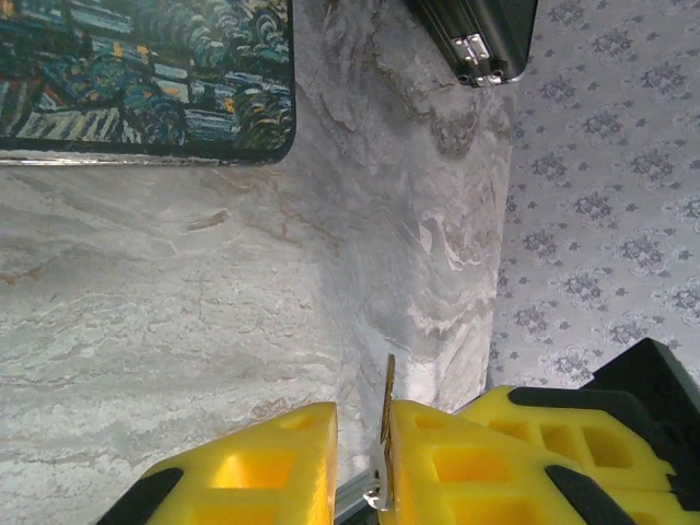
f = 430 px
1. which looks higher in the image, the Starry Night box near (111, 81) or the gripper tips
the Starry Night box near (111, 81)
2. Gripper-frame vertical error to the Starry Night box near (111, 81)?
up by 6.7 cm
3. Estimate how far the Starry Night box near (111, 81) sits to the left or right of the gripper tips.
left by 5.5 cm
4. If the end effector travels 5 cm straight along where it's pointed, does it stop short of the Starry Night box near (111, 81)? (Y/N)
N
